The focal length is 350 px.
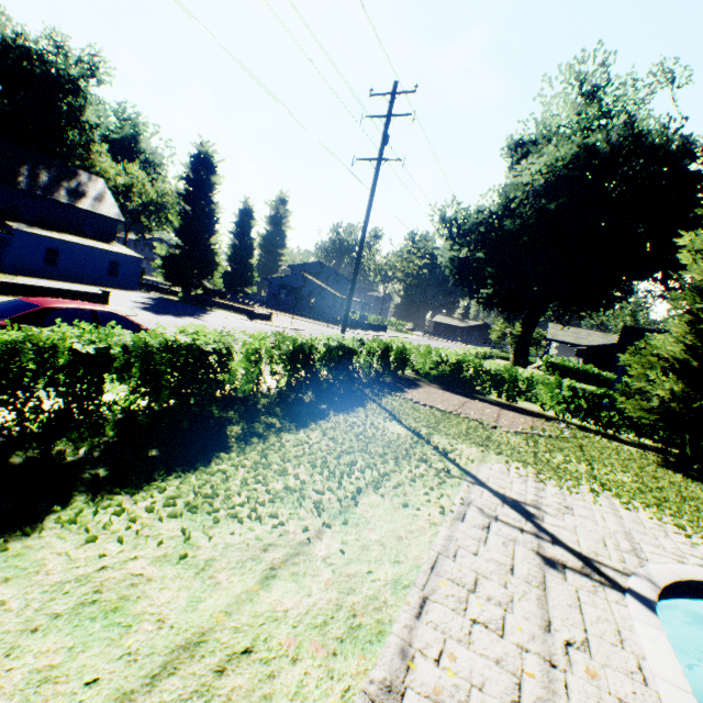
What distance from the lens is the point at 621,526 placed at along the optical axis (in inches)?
261

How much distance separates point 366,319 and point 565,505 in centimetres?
6685

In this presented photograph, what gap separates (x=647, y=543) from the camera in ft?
20.4

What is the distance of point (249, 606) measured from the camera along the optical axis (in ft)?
10.9

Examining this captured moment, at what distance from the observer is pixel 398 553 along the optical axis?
453 cm

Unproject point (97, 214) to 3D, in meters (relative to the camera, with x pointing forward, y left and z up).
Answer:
(36.19, 26.18, 14.08)

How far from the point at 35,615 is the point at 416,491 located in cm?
508

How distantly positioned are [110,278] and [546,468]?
129 ft

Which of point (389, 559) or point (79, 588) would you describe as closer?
point (79, 588)

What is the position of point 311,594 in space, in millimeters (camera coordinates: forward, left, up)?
(3604, 411, -2494)

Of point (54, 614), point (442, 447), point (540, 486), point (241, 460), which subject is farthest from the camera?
point (442, 447)

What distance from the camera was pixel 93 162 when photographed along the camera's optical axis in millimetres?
41219

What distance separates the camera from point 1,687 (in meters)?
2.34

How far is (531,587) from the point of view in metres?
4.42

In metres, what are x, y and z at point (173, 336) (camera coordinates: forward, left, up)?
(6.08, 3.09, 0.26)

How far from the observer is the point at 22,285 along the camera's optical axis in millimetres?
16906

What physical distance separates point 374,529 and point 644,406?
12892 millimetres

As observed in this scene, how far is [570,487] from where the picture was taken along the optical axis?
807 centimetres

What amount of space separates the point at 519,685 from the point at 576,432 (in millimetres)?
13067

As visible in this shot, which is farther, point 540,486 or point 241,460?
point 540,486

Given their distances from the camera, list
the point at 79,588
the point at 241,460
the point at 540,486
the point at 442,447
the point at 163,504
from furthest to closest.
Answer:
the point at 442,447 > the point at 540,486 > the point at 241,460 > the point at 163,504 > the point at 79,588

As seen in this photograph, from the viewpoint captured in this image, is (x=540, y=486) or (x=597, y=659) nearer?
(x=597, y=659)

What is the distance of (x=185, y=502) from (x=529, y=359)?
56.8m
